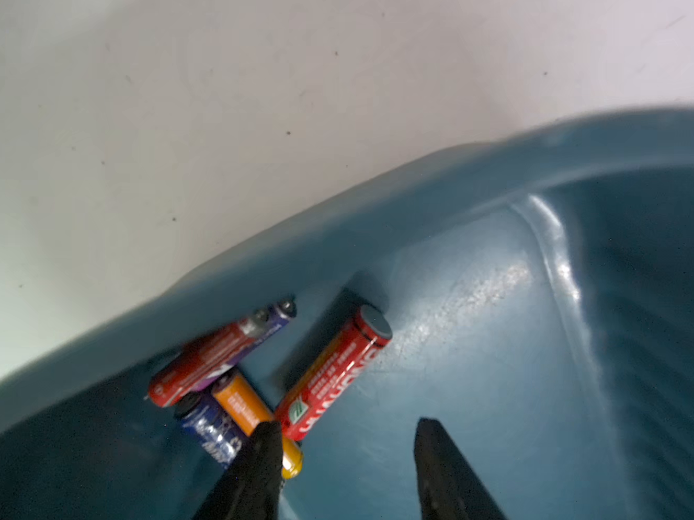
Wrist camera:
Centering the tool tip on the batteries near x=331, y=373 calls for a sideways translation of 7 mm left.
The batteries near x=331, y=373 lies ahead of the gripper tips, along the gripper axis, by 19 mm.
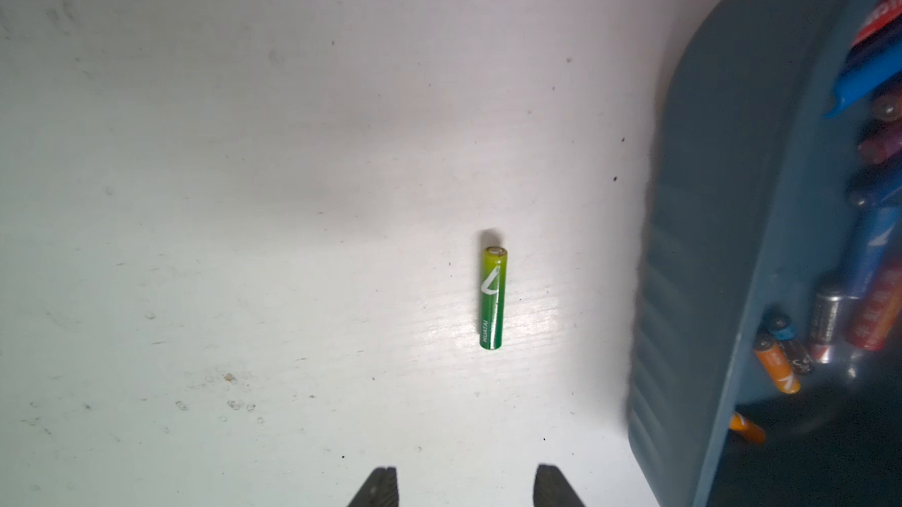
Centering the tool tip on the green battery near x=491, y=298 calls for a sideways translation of 9 mm right.
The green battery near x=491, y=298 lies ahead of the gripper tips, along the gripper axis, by 62 mm.
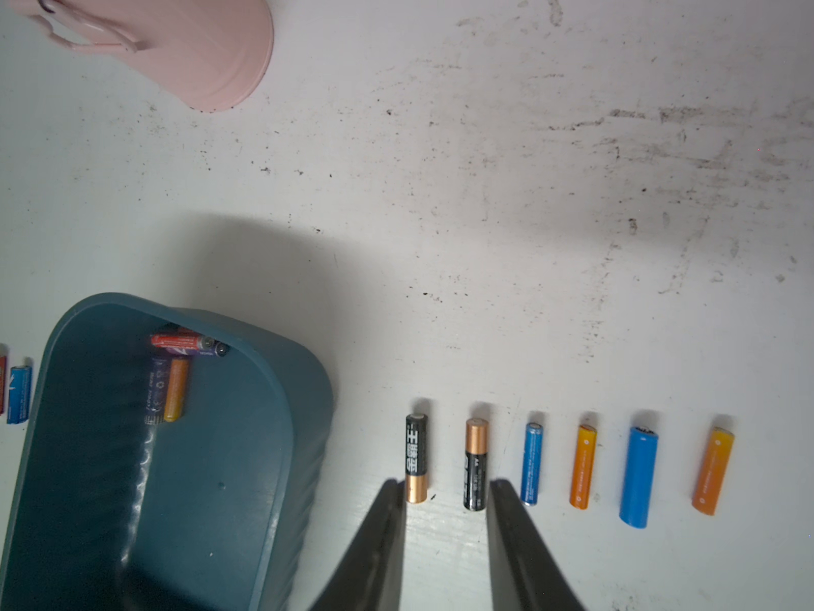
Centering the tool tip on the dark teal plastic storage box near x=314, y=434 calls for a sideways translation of 71 mm left.
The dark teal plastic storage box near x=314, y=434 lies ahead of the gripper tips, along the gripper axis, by 81 mm.
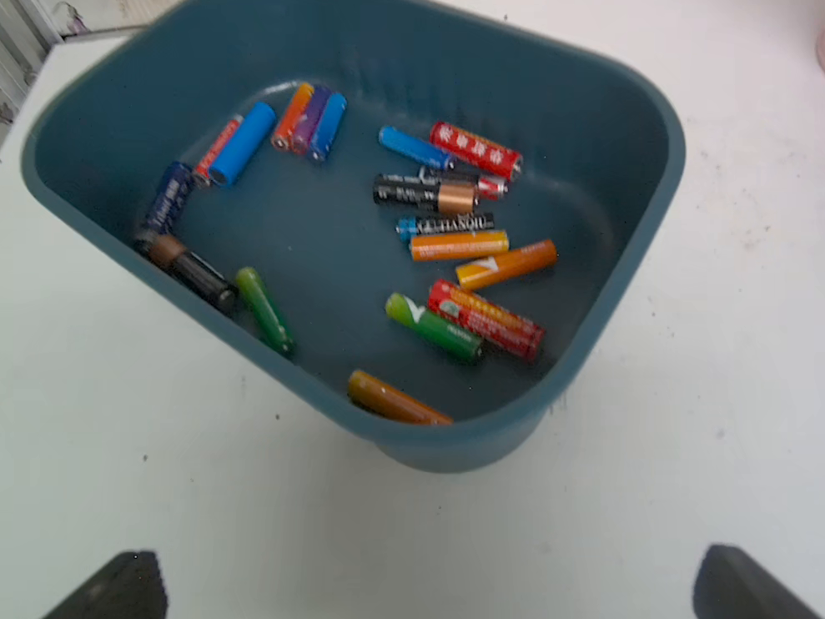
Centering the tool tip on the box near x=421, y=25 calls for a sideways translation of 6 mm left.
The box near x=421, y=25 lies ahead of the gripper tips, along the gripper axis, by 218 mm.
